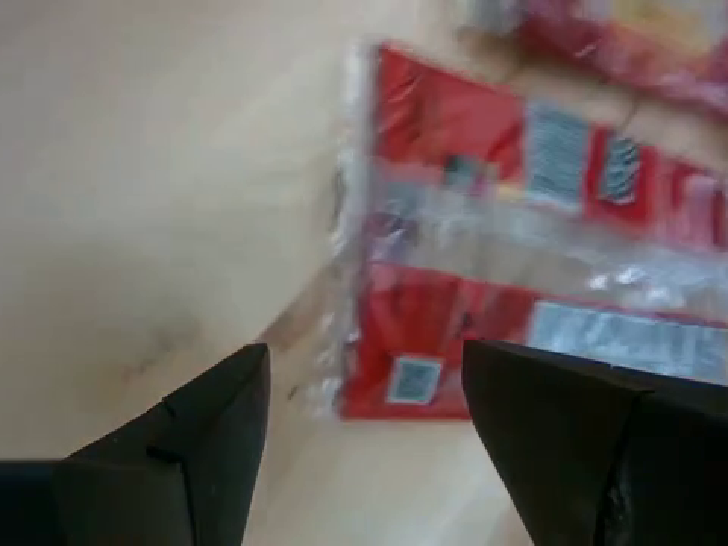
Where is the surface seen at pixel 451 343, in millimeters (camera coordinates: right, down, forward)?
(25, 21, 147)

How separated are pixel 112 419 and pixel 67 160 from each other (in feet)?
0.194

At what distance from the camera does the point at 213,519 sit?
0.069 metres

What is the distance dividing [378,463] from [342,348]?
0.117 ft

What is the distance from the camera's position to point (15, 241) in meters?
0.097

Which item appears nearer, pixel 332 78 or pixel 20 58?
pixel 20 58

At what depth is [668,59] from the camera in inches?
9.00

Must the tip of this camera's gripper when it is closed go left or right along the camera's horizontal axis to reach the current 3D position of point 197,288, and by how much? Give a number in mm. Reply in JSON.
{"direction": "left", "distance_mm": 41}

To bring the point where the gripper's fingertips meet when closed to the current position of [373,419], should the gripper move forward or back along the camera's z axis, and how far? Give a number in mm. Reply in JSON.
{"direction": "forward", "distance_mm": 30}

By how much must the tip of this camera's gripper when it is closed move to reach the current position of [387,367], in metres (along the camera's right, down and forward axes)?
(0.006, 0.006, 0.030)

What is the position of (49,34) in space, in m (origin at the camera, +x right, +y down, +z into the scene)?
(-0.071, -0.054, 0.104)

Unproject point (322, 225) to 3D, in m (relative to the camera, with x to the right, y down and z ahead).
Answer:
(-0.012, -0.014, 0.139)

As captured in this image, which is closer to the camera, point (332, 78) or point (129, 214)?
point (129, 214)

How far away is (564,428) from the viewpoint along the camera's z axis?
7.2cm

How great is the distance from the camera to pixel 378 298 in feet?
0.472

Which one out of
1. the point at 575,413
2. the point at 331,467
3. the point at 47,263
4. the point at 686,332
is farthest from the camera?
the point at 686,332

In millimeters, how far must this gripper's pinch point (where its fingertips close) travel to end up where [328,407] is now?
32

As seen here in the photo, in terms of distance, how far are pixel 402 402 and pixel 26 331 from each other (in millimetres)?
96

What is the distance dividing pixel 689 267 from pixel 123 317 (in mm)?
208

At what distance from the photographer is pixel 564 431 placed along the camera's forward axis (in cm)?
7.1

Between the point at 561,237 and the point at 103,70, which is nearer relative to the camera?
the point at 103,70

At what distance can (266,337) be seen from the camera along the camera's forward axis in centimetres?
12.7

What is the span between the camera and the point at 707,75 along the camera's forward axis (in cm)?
24.7

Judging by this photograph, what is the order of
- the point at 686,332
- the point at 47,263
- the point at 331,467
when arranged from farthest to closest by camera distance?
the point at 686,332
the point at 331,467
the point at 47,263

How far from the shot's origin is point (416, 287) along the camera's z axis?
0.483 ft

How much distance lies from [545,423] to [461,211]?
0.300 feet

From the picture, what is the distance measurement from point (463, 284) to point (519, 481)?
0.248 feet
